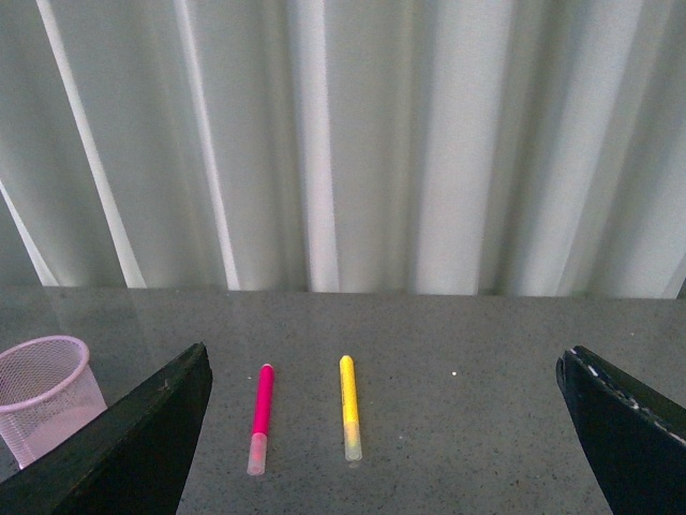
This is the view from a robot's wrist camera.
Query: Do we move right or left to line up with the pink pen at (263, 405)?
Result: Left, as far as I can tell.
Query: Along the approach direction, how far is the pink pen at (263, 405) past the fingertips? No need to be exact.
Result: It's 0.24 meters.
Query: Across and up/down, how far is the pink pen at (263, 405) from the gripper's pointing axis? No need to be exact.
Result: It's 0.09 meters left and 0.28 meters down.
